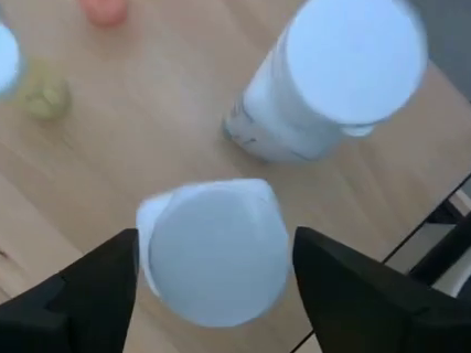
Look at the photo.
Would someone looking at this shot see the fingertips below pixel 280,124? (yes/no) Yes.
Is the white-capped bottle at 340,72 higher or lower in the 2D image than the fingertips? Higher.
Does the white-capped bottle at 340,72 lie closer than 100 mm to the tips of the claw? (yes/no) Yes.
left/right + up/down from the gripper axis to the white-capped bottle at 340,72 31 mm to the right / 50 mm up.
